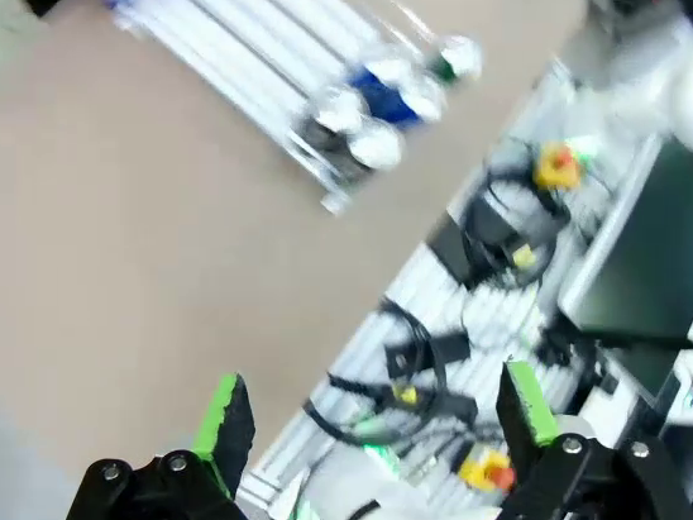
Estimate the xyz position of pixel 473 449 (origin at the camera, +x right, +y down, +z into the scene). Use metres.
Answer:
(0.223, 0.332, 0.737)

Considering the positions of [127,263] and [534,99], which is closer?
[127,263]

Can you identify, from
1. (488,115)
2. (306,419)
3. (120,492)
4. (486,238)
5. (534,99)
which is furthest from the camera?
(534,99)

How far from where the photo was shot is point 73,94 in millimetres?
469

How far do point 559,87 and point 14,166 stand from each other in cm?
98.4

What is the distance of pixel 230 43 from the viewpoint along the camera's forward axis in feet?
1.70

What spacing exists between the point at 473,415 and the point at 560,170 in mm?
459

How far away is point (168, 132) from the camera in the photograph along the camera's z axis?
505mm

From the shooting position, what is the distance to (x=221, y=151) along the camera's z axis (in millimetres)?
523

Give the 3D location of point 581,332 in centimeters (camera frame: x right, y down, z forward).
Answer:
(36.8, 11.4, 65.1)

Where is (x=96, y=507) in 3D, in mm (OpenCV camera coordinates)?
(-56, 56, 82)

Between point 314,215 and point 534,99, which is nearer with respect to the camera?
point 314,215

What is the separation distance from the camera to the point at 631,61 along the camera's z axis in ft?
5.78

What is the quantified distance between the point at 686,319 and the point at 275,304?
3.134 feet

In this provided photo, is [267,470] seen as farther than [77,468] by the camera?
Yes

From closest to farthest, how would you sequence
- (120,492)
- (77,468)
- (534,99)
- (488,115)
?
(120,492), (77,468), (488,115), (534,99)

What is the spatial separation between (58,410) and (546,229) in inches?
31.96

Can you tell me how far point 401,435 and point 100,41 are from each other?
2.394 feet

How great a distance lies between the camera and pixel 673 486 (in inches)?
2.86

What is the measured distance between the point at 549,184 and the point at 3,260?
0.87 meters

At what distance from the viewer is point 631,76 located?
1.82m

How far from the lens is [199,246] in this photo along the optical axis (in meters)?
0.52

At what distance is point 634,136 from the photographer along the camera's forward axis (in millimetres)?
702
